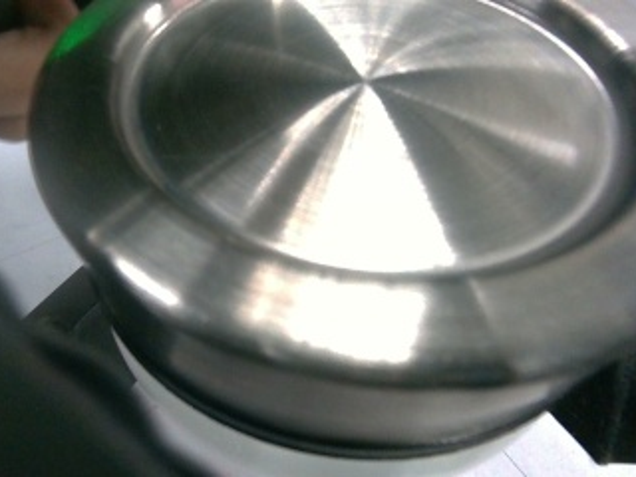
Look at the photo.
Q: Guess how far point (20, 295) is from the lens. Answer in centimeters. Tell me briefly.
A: Point (20, 295) appears at a camera distance of 20.2 cm.
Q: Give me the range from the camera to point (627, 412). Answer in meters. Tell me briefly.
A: Looking through the camera, point (627, 412) is about 0.077 m away.
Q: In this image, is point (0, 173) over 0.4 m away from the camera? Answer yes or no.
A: no
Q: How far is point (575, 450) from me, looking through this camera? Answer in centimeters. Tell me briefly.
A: From where the picture was taken, point (575, 450) is about 17.6 cm away.
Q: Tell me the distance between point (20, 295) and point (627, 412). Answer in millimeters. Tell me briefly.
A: Point (20, 295) and point (627, 412) sit about 236 mm from each other.
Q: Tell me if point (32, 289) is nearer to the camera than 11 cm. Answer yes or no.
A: no
